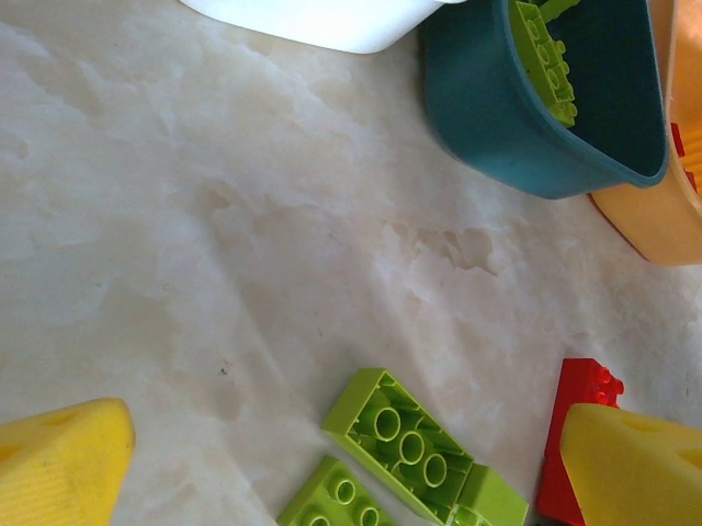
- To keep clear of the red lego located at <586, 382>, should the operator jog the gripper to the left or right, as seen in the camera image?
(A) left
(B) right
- (A) left
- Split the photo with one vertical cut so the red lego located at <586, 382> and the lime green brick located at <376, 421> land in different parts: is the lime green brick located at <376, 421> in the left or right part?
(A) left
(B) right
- (A) left
